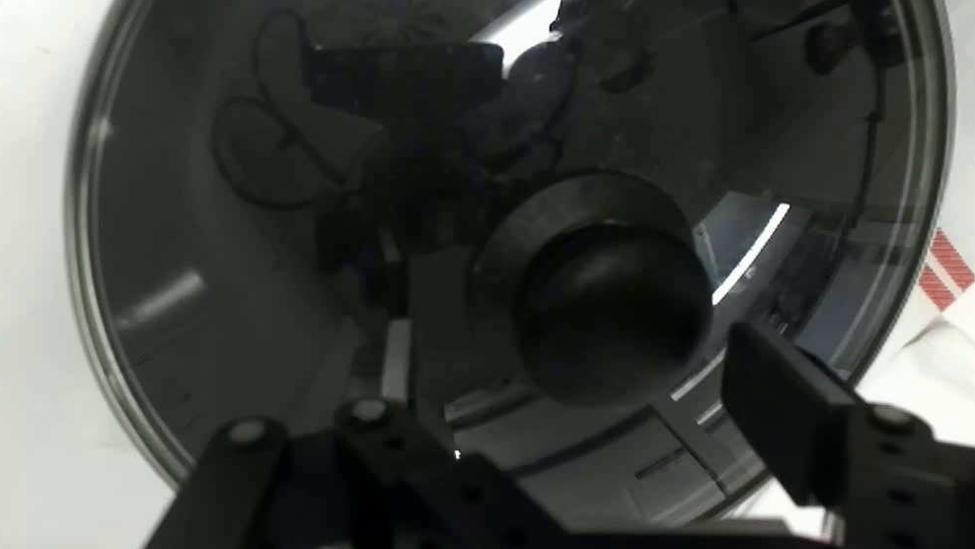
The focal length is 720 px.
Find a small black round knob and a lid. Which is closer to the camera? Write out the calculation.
Small black round knob: pixel (615, 308), depth ≈ 18.0 cm
Lid: pixel (558, 140), depth ≈ 29.9 cm
Compare the depths: 18.0 < 29.9
Closer to the camera: small black round knob
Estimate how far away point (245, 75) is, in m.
0.266
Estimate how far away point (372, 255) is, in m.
0.304
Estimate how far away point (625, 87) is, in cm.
29.2
